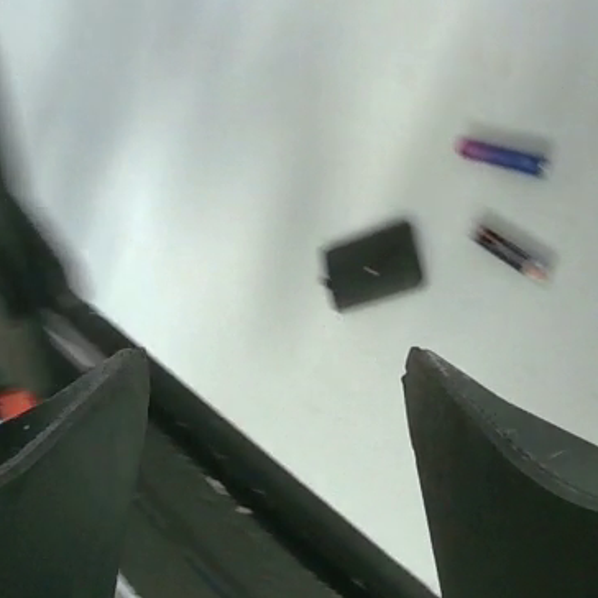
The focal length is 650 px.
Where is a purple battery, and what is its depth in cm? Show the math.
Pixel: (529, 163)
Edge pixels: (455, 146), (544, 166)
Apparent span = √((544 - 455)² + (166 - 146)²) = 91 px
Real span ≈ 4.4 cm
Depth = focal length · real span / apparent span = 650 · 4.4 / 91 = 31.4 cm
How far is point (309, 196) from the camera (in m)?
0.385
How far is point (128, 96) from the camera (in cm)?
48.4
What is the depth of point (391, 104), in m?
0.352
